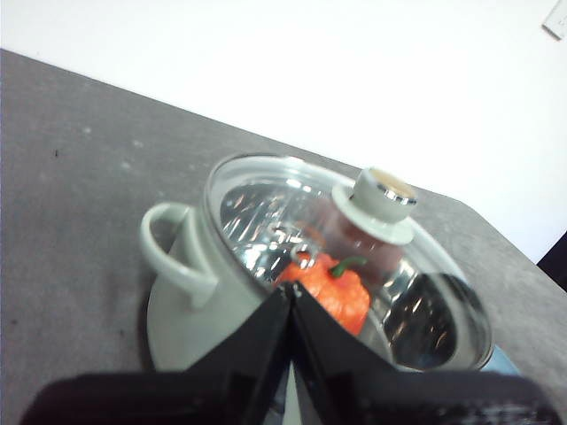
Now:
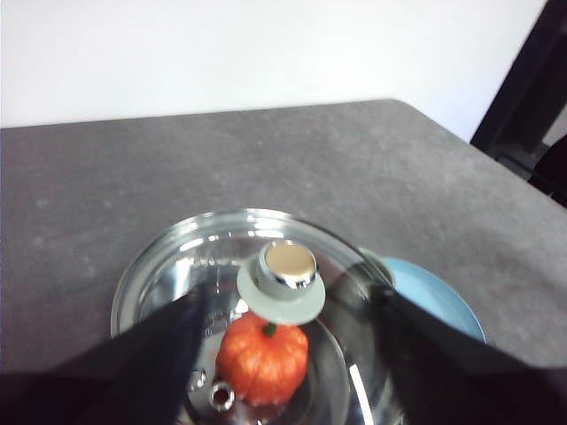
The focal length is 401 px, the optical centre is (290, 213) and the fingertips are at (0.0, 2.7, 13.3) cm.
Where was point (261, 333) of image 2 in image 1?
[327, 273]
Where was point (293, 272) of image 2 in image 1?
[394, 187]
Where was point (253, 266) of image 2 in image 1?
[349, 189]
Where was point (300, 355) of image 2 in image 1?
[361, 306]
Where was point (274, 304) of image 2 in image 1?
[366, 218]
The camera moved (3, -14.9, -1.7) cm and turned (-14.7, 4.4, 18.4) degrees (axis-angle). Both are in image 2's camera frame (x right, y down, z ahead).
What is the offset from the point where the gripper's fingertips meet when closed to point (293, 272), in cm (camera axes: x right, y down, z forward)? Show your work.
In image 1: (394, 187)
Lens distortion: small
With the camera's turn undone = (394, 187) rotated by (14.7, -4.4, -18.4) degrees = (336, 54)
Parallax in y = 54 - 272 = -218 px
Pixels from centre = 54 - 213 = -159 px
Depth = (focal length * move down - pixels from centre * move ahead) / parallax = (401 * (-14.9) - (-159) * (-1.7)) / (-218) = (-5974.9 - 270.3) / (-218) = -6245.2 / (-218) = 28.6 cm
Right of the camera = (x - centre x) * depth / focal length = (293 - 290) * 28.6 / 401 = 0.2 cm
Down from the camera = (y - centre y) * depth / focal length = (272 - 213) * 28.6 / 401 = 4.2 cm
Offset = (right, down, depth) - fingertips = (0.2, 4.2, 28.6) - (0.0, 2.7, 13.3) = (0.2, 1.5, 15.3) cm
Between the fingers? no
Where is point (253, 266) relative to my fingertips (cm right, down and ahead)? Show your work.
In image 1: (349, 189)
Lens distortion: small
With the camera's turn undone = (349, 189) rotated by (14.7, -4.4, -18.4) degrees = (293, 70)
Parallax in y = 70 - 266 = -196 px
Pixels from centre = 70 - 213 = -143 px
Depth = (focal length * move down - pixels from centre * move ahead) / parallax = (401 * (-14.9) - (-143) * (-1.7)) / (-196) = (-5974.9 - 243.1) / (-196) = -6218 / (-196) = 31.7 cm
Right of the camera = (x - centre x) * depth / focal length = (253 - 290) * 31.7 / 401 = -2.9 cm
Down from the camera = (y - centre y) * depth / focal length = (266 - 213) * 31.7 / 401 = 4.2 cm
Offset = (right, down, depth) - fingertips = (-2.9, 4.2, 31.7) - (0.0, 2.7, 13.3) = (-2.9, 1.5, 18.4) cm
Between the fingers? no
